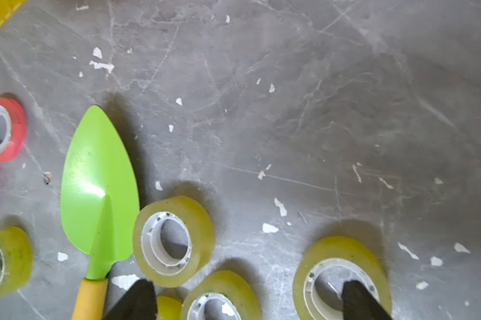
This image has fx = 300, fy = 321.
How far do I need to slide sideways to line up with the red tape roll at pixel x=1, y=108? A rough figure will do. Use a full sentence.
I need to move sideways to line up with the red tape roll at pixel x=1, y=108, and the move is 8 inches left.

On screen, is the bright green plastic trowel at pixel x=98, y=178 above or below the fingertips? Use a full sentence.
The bright green plastic trowel at pixel x=98, y=178 appears above the fingertips in the image.

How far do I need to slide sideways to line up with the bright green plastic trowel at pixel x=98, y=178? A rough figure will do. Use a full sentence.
I need to move sideways to line up with the bright green plastic trowel at pixel x=98, y=178, and the move is 4 inches left.

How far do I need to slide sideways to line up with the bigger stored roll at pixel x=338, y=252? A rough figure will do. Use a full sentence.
I need to move sideways to line up with the bigger stored roll at pixel x=338, y=252, and the move is 2 inches right.

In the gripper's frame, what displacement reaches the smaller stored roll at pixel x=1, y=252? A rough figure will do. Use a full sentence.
The fingertips will meet the smaller stored roll at pixel x=1, y=252 after a gripper-frame move of 7 inches left, 4 inches down and 4 inches forward.

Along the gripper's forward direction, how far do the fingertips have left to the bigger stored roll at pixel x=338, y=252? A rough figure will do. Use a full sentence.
Only counting the approach direction, the bigger stored roll at pixel x=338, y=252 is forward of the fingertip plane by 2 inches.

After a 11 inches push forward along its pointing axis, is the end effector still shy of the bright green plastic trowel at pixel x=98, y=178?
No

